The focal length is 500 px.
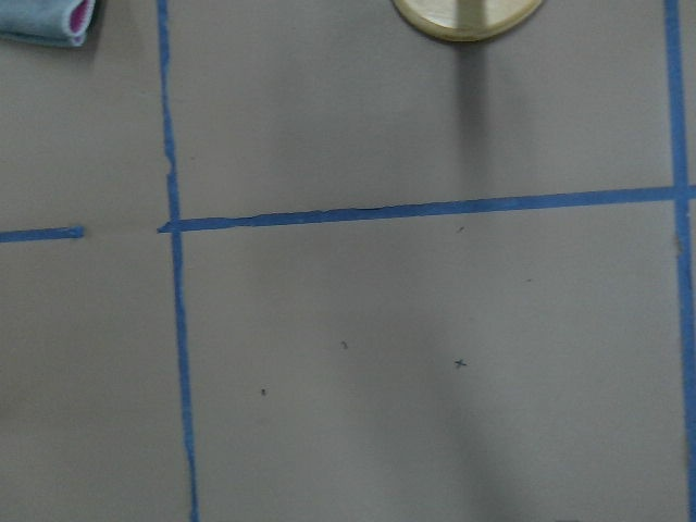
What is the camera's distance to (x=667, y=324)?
37.2cm

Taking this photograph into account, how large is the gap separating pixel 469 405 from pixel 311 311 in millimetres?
147

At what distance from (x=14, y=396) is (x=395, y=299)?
37.3 centimetres

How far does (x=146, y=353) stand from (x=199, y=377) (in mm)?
54

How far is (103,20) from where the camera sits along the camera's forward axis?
447 millimetres

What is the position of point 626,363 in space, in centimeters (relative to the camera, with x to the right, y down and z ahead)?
(20.9, 7.9, 37.8)

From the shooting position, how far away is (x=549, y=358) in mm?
388

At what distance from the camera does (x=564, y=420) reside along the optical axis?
387 mm

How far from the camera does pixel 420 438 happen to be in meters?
0.407

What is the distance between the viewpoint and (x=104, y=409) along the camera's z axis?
0.457 metres

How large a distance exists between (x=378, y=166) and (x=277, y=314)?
14.9 centimetres

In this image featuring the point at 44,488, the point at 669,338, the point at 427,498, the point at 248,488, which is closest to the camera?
the point at 669,338

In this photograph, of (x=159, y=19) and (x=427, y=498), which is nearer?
(x=427, y=498)

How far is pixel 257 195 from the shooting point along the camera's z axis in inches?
16.78

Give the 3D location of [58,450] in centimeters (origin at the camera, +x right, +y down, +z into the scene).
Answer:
(-27.2, 17.9, 46.7)

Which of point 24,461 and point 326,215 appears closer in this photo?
point 326,215

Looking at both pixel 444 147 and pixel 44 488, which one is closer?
pixel 444 147

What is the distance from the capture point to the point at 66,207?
459 mm

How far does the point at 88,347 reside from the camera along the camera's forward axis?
45.9 centimetres

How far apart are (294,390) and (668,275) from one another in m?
0.304

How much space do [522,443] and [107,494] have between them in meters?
0.370

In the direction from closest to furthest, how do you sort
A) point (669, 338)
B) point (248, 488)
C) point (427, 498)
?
point (669, 338), point (427, 498), point (248, 488)

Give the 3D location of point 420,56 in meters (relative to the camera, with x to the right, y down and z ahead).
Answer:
(0.056, -0.161, 0.399)
